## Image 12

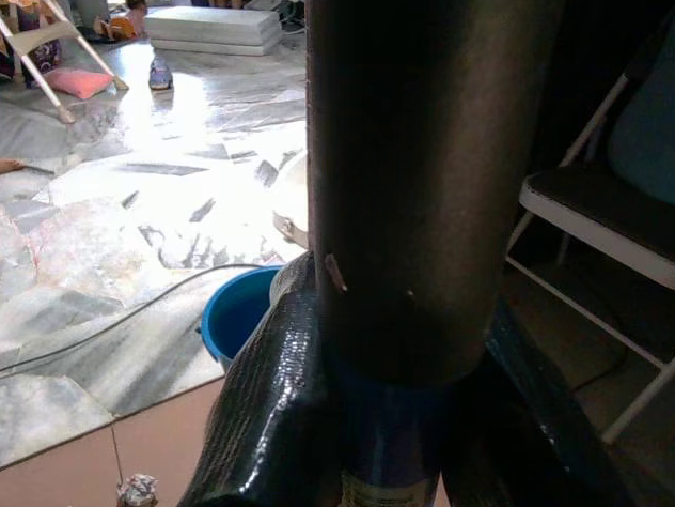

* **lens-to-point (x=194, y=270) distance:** 130 cm
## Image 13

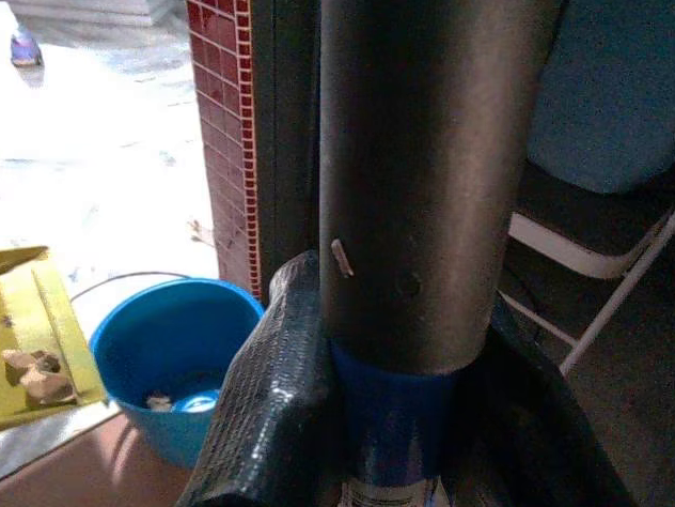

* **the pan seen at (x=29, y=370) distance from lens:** 64 cm
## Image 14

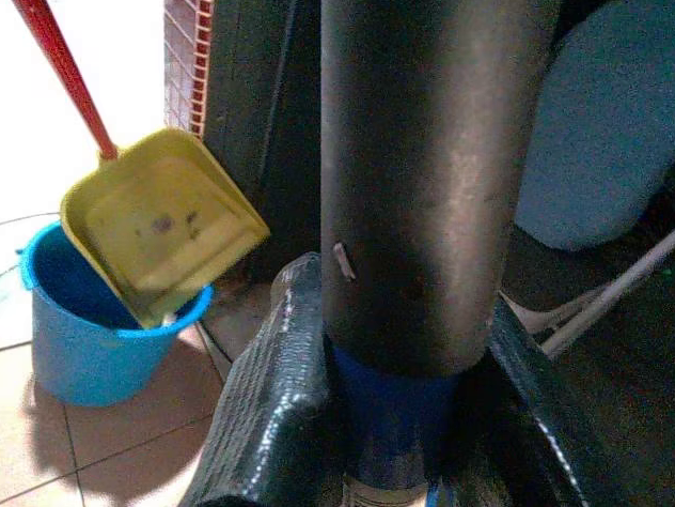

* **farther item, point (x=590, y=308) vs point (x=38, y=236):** point (x=590, y=308)
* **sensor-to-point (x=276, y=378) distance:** 6 cm
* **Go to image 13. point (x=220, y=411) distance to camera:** 6 cm
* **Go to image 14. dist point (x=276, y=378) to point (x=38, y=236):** 80 cm
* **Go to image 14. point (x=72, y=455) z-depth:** 77 cm
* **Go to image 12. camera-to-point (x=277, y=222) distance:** 146 cm
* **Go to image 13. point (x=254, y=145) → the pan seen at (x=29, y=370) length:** 49 cm
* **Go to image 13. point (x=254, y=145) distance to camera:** 77 cm
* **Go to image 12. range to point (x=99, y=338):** 109 cm
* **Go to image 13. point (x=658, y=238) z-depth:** 84 cm
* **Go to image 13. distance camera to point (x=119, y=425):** 87 cm
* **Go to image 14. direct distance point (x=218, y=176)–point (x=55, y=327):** 35 cm
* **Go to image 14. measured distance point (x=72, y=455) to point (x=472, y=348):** 93 cm
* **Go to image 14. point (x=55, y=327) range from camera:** 67 cm
